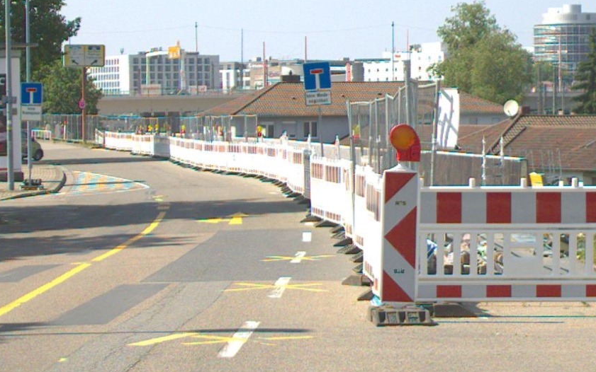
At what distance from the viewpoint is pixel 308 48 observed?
52806 millimetres

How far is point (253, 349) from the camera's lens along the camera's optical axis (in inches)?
657

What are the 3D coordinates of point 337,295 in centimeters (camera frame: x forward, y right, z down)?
(2243, 37, 101)

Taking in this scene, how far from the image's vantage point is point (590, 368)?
15279 millimetres

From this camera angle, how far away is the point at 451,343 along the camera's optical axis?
17.2 metres

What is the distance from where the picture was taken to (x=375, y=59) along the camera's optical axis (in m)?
53.1

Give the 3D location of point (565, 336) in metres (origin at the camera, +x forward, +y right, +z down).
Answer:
(17.64, 1.94, 1.09)

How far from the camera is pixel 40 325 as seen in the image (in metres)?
19.3

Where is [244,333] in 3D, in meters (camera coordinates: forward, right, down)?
(18.01, -0.40, 1.09)

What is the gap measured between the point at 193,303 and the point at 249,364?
6078mm

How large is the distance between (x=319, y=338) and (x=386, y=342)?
611 millimetres

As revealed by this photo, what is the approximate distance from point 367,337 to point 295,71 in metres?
35.6

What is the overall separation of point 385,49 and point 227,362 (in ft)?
125

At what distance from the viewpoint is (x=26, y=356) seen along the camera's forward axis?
16513 millimetres

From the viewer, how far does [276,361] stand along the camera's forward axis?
15806 millimetres

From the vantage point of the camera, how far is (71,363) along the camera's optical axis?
15.7m
